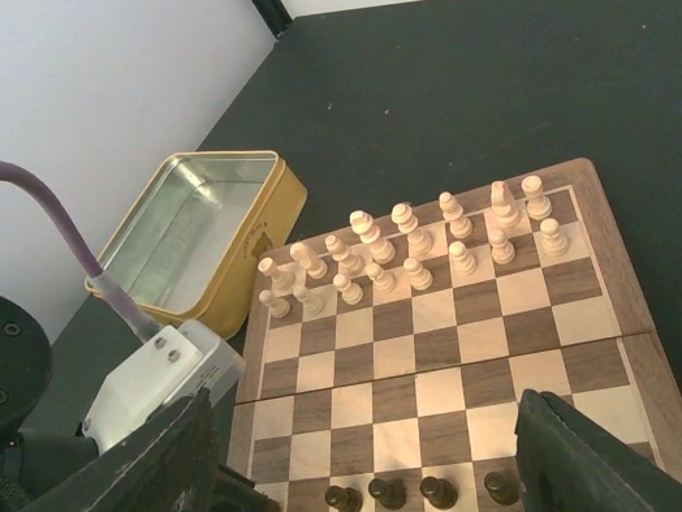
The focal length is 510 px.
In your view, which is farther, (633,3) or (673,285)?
(633,3)

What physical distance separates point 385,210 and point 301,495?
24.6 centimetres

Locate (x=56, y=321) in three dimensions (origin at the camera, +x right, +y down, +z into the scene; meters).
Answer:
(-0.366, 0.084, 0.660)

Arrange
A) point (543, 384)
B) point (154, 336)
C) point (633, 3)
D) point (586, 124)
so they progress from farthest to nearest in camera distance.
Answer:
point (633, 3) → point (586, 124) → point (543, 384) → point (154, 336)

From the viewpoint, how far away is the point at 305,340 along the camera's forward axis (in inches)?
15.48

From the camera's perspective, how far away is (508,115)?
0.459 m

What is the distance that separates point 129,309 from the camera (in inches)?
10.30

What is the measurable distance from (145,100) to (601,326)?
633 mm

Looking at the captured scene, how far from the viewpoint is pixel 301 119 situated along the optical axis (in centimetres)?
61.3

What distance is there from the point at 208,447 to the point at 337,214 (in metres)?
0.405

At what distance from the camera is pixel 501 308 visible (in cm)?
33.2

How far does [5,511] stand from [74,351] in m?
0.407

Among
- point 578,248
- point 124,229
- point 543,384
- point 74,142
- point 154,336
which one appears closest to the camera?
point 154,336

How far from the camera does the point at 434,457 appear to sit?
0.301 m

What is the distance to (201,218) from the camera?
1.989 feet

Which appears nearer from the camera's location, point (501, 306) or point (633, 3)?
point (501, 306)

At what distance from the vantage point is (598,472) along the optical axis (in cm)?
6.4

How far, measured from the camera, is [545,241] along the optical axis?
1.096 feet

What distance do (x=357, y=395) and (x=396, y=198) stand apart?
0.633 ft

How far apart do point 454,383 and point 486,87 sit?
30.9 cm

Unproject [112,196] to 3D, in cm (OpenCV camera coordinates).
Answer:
(-30.6, -8.0, 68.5)

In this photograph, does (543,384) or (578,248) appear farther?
(578,248)

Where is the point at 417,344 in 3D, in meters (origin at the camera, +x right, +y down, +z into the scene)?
(0.052, 0.060, 0.346)
